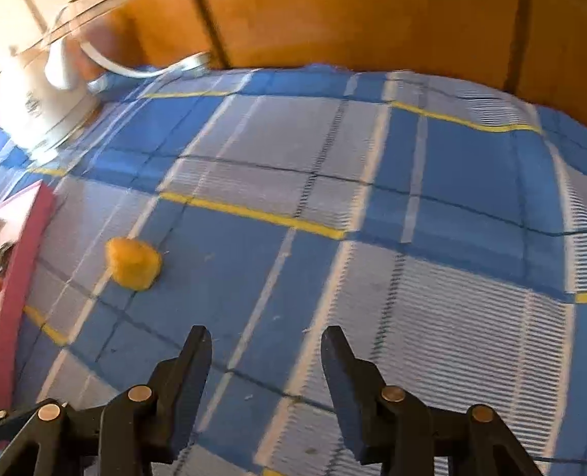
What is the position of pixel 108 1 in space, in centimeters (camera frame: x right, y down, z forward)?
(-27.5, -37.8, 32.0)

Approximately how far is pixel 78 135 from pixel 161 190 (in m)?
0.252

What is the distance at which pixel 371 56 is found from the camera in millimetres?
324

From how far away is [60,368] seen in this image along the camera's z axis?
0.588 feet

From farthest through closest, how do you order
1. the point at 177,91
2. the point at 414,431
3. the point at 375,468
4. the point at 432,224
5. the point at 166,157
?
1. the point at 177,91
2. the point at 166,157
3. the point at 432,224
4. the point at 375,468
5. the point at 414,431

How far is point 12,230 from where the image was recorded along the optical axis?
0.283 meters

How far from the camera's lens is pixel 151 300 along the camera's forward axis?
0.206m

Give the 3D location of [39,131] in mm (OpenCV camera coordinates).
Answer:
(-359, -160, 322)

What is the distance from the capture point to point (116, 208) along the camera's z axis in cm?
26.3

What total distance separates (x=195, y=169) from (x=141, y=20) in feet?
1.028

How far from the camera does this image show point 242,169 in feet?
0.856

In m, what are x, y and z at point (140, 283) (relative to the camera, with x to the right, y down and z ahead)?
(-0.109, 0.033, 0.205)

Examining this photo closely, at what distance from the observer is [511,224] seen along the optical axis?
0.191 metres

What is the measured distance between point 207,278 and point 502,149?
0.271 m

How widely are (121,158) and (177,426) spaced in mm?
323

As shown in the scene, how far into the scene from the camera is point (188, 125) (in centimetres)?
31.6

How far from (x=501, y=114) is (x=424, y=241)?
18.2 centimetres

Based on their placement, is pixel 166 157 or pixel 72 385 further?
pixel 166 157

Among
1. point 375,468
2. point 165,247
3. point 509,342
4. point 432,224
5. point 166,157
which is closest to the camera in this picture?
point 375,468

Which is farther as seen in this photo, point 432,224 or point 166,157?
point 166,157

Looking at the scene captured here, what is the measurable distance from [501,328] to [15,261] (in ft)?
1.320

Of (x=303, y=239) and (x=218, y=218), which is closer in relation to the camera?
(x=303, y=239)

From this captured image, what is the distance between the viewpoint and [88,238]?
24.9 centimetres
